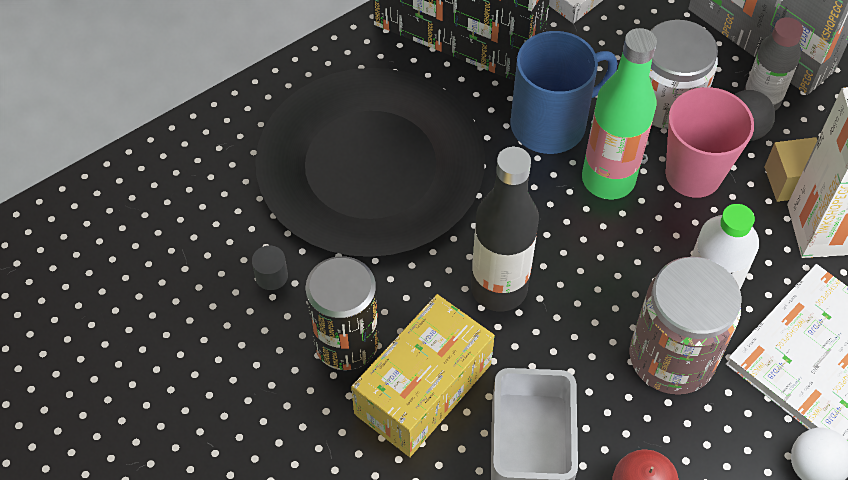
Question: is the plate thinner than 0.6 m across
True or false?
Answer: True.

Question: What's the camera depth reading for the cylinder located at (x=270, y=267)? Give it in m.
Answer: About 1.29 m.

